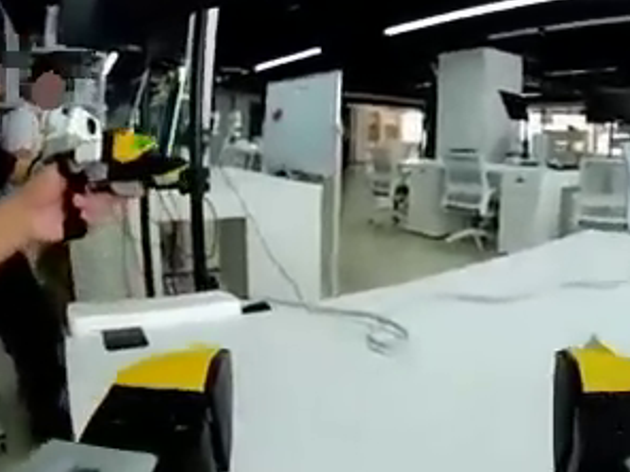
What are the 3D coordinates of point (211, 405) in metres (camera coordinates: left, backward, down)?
(0.024, -0.093, 0.038)

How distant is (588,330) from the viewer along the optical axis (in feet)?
1.55

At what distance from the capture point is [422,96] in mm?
4728

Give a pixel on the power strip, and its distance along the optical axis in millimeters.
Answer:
(154, 315), 519 millimeters

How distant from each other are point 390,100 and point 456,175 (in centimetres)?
135.9

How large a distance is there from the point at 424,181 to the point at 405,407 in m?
4.15

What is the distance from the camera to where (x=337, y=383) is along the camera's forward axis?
1.340 ft

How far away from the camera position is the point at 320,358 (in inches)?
18.13

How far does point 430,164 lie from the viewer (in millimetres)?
4235

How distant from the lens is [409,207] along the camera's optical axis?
451.0 centimetres

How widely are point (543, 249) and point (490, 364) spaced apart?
1.801 feet

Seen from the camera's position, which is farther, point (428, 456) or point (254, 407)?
point (254, 407)

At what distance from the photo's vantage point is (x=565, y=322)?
0.50 meters

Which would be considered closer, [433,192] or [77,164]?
[77,164]

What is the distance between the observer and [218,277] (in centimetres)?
221.0

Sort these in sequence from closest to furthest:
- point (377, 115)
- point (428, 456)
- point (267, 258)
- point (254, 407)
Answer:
point (428, 456) < point (254, 407) < point (267, 258) < point (377, 115)

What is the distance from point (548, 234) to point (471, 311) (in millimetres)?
3338

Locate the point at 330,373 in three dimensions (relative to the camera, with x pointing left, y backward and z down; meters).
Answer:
(-0.012, -0.428, 0.135)
